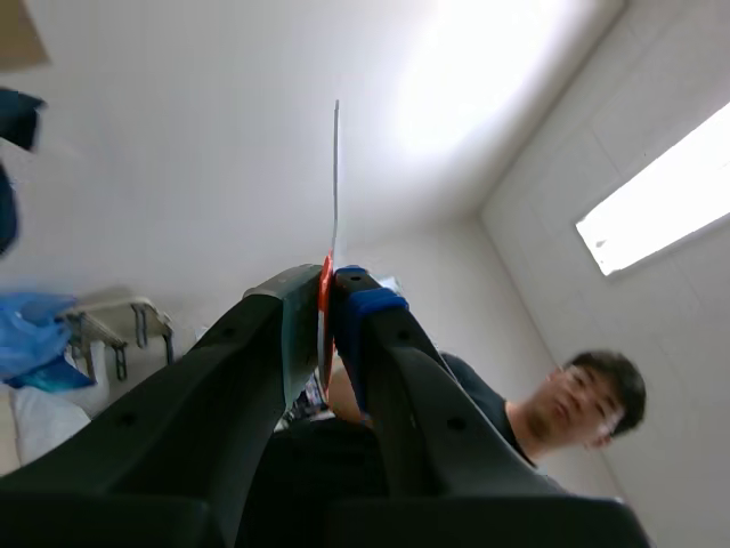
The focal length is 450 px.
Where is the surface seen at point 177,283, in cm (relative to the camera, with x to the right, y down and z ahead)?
(-92.1, 5.8, 210.3)

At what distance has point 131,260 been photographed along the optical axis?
5.861 ft

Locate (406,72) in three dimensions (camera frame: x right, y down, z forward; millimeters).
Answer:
(106, -613, 1369)

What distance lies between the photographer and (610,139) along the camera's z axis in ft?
5.276

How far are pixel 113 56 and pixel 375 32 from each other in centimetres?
64.6

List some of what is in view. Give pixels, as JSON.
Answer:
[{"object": "thin white plate", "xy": [335, 171]}]

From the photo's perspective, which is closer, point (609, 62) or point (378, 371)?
point (378, 371)

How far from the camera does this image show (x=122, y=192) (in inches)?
55.31

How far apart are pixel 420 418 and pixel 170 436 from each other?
0.035 meters

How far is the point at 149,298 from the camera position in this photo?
213.5 centimetres

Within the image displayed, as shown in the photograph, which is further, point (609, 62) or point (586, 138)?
point (586, 138)

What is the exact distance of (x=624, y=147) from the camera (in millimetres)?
1562

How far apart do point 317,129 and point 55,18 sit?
29.34 inches

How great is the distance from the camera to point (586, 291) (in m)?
2.004

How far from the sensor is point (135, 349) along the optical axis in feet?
7.730

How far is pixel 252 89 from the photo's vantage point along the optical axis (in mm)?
1220

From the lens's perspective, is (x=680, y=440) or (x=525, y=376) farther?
(x=525, y=376)

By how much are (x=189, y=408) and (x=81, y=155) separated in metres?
1.428
